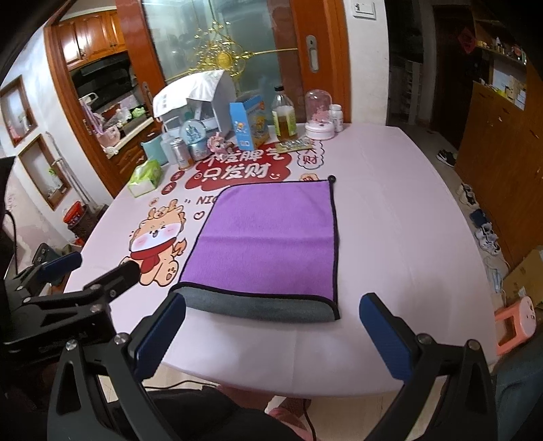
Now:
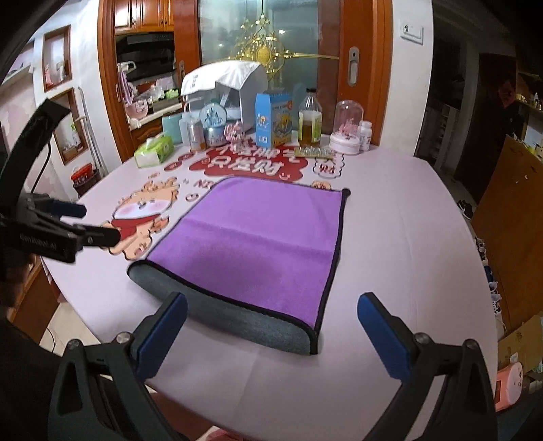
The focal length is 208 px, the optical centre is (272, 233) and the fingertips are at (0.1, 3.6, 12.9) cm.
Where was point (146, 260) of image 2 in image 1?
[180, 282]
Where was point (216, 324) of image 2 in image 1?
[259, 316]
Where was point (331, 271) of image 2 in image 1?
[335, 253]
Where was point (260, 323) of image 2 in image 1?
[292, 307]
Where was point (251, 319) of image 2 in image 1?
[285, 305]
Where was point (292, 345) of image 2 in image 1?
[320, 316]
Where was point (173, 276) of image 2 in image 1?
[211, 289]
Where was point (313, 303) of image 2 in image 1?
[327, 281]
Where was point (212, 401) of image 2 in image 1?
[271, 377]
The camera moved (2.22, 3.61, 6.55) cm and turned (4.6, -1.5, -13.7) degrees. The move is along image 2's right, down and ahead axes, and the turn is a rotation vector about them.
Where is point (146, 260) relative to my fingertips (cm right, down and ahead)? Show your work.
Same point in image 1: (180, 282)
Lens distortion: too large to triangulate
Estimated depth ≈ 28.6 cm
Right of the camera ≈ -20.2 cm
Down from the camera ≈ 4.3 cm
From the fingertips = (right, down, depth) − fingertips = (-20.2, 4.3, 28.6) − (0.1, 3.6, 12.9) = (-20.3, 0.7, 15.7) cm
Between the fingers? no
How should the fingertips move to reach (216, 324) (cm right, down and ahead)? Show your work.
Same point in image 1: (259, 316)
Lens distortion: too large to triangulate
Estimated depth ≈ 23.1 cm
Right of the camera ≈ -6.9 cm
Down from the camera ≈ 11.2 cm
From the fingertips = (right, down, depth) − fingertips = (-6.9, 11.2, 23.1) − (0.1, 3.6, 12.9) = (-7.0, 7.6, 10.2) cm
Between the fingers? no
